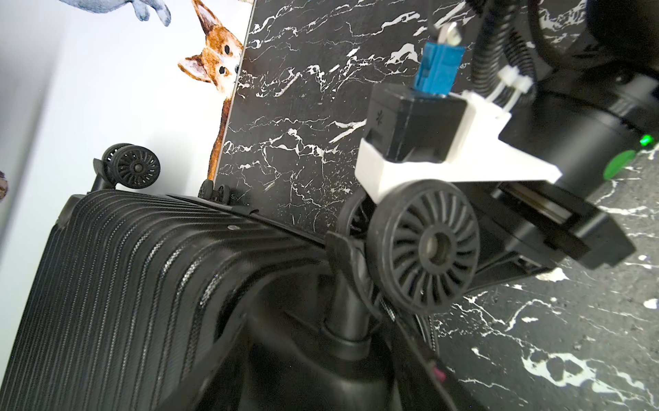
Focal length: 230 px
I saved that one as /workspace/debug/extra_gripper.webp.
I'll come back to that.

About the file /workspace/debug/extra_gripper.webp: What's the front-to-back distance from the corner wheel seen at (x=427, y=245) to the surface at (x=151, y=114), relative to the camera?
Something like 32.1 centimetres.
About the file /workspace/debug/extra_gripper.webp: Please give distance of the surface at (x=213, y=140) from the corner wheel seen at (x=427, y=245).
I'd say 51.6 centimetres.
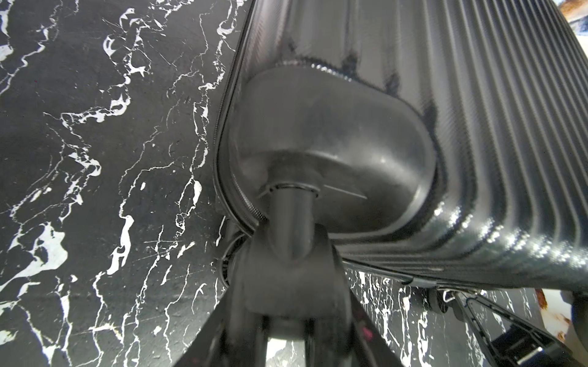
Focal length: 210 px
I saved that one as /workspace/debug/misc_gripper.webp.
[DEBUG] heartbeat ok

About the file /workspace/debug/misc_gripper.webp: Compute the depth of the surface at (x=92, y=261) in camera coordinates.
Depth: 19.2 centimetres.
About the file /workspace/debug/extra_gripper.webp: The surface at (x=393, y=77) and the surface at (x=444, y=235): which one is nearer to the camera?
The closer one is the surface at (x=444, y=235).
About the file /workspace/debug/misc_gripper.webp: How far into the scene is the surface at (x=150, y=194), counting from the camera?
Estimated at 22.4 centimetres.
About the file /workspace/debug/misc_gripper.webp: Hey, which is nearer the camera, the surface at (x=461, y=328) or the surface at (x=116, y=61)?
The nearer one is the surface at (x=116, y=61).
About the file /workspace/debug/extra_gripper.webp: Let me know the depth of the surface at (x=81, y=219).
It's about 20.3 centimetres away.
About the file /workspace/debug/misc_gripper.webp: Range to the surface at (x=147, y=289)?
Somewhere near 20.2 centimetres.
